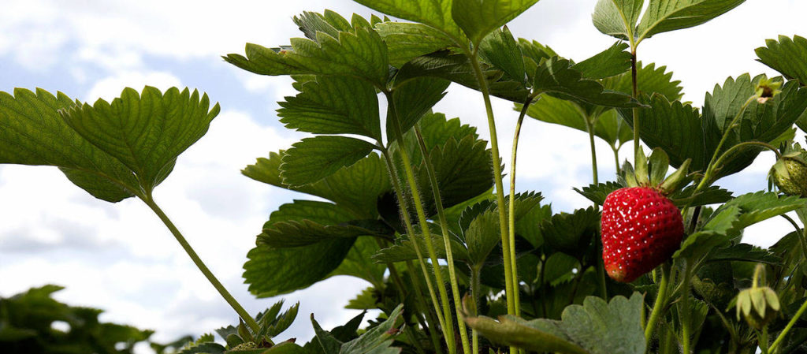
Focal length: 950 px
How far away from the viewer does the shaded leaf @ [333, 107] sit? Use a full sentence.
The shaded leaf @ [333, 107] appears at a camera distance of 369 millimeters.
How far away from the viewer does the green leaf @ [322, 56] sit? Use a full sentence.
The green leaf @ [322, 56] appears at a camera distance of 321 millimeters.
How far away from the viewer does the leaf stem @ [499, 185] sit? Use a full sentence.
The leaf stem @ [499, 185] appears at a camera distance of 324 millimeters.
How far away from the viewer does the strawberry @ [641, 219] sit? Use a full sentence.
The strawberry @ [641, 219] appears at a camera distance of 301 millimeters.
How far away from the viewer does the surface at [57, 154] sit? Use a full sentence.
The surface at [57, 154] appears at a camera distance of 386 millimeters.
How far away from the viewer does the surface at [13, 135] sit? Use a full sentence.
The surface at [13, 135] appears at a camera distance of 375 millimeters.
